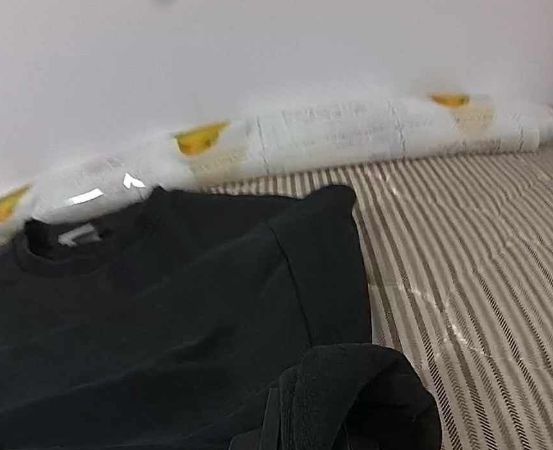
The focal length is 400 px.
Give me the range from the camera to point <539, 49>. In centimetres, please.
~31.9 cm
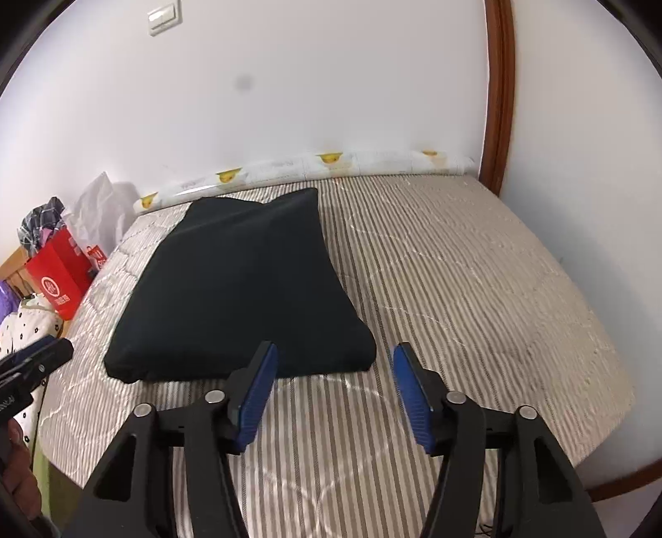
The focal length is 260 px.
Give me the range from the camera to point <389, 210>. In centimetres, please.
~43.6 cm
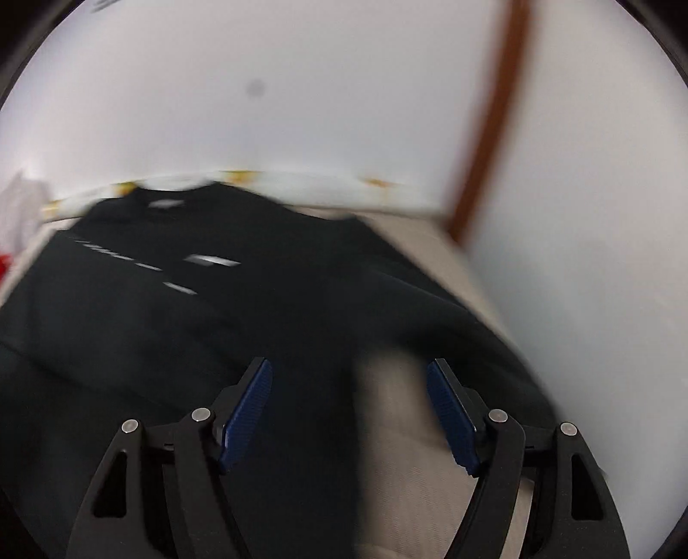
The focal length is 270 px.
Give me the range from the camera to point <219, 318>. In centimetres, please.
~21.5 cm
